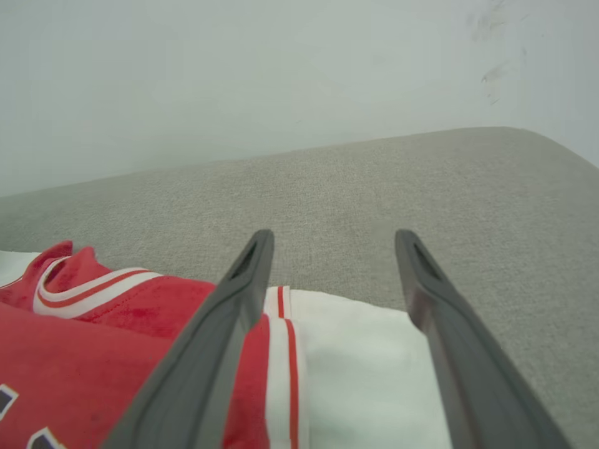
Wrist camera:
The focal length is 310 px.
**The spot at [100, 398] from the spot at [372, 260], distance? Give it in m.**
0.175 m

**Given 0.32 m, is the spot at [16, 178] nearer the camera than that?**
Nope

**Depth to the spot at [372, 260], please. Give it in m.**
0.228 m

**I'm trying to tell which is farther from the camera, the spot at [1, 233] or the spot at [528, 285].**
The spot at [1, 233]

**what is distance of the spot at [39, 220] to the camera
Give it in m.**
0.374 m

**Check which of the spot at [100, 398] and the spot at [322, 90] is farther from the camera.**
The spot at [322, 90]

